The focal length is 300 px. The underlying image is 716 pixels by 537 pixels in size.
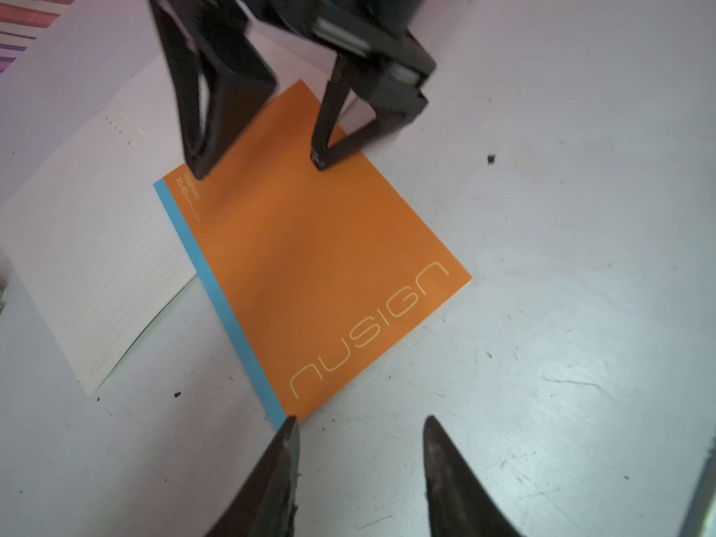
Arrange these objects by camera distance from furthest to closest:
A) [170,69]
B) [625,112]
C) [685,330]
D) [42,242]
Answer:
[42,242]
[625,112]
[685,330]
[170,69]

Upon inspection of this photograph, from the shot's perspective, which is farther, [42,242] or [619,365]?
[42,242]

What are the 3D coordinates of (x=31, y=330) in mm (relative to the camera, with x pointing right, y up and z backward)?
(-259, -46, -239)

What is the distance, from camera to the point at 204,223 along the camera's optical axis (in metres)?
0.24

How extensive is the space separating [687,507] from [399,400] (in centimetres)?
14.4

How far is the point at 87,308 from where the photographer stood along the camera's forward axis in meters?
0.23

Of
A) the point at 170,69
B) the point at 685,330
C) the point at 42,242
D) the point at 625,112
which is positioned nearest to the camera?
the point at 170,69

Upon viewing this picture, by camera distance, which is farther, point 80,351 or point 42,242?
point 42,242

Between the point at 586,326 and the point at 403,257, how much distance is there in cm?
11.3

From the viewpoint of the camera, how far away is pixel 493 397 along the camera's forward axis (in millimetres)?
174

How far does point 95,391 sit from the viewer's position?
215mm

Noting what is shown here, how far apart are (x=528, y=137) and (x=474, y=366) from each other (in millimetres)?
157

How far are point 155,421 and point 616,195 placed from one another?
0.33 meters

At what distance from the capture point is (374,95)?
0.15 m

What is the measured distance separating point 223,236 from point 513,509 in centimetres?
24.4

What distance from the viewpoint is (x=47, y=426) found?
0.21 metres

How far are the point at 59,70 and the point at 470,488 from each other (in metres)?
0.52

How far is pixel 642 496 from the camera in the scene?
0.496ft

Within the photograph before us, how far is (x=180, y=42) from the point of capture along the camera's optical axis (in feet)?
0.40

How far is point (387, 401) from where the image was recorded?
0.601ft

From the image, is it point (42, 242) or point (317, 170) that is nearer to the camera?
point (317, 170)

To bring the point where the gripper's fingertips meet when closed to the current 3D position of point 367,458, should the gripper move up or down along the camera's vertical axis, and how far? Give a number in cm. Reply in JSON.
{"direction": "down", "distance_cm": 5.4}

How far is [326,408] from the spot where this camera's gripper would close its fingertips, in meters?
0.10

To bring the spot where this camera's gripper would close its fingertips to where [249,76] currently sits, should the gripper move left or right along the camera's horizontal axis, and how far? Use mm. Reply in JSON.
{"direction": "left", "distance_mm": 38}

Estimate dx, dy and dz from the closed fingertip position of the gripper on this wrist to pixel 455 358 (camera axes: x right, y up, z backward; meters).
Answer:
(0.059, -0.002, -0.087)

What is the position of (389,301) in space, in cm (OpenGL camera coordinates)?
(2.1, -2.0, -19.9)

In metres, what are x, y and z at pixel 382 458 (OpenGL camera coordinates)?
(0.014, -0.103, -0.175)
